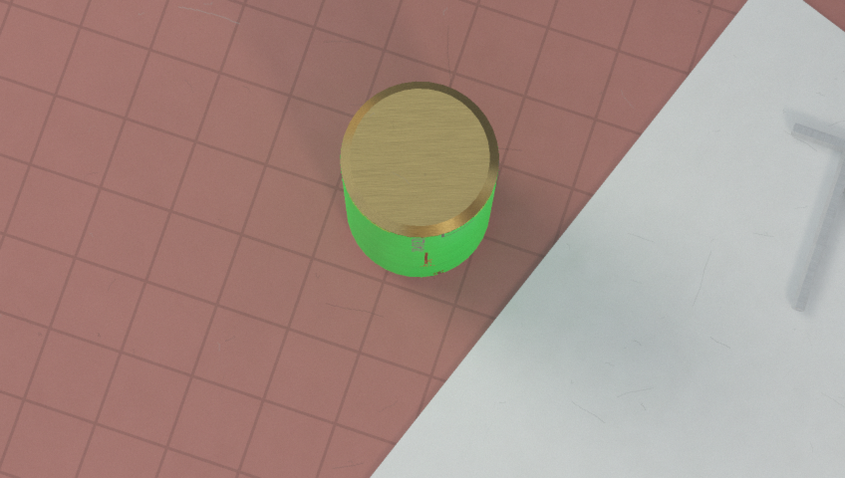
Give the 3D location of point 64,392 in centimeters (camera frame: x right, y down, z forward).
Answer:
(-16.3, 7.0, 117.2)

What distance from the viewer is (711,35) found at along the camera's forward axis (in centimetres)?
120.1

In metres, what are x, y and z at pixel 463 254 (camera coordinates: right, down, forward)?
(0.019, 0.007, 1.156)

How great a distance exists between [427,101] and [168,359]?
0.194 meters

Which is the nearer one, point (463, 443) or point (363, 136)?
point (363, 136)

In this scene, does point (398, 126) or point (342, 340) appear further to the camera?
point (342, 340)

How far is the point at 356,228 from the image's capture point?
1133mm

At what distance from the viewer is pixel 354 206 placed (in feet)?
3.529

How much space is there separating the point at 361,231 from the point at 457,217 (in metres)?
0.072

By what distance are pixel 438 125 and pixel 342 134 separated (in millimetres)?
131

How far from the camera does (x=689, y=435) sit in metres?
1.169

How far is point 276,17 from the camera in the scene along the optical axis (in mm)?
1201

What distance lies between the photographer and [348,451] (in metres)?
1.168

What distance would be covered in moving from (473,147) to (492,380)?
0.147 m

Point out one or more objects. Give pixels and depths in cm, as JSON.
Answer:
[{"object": "can", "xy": [419, 177], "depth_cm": 106.5}]

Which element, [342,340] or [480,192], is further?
[342,340]

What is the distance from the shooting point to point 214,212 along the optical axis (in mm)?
1186

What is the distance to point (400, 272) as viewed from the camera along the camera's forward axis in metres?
1.169
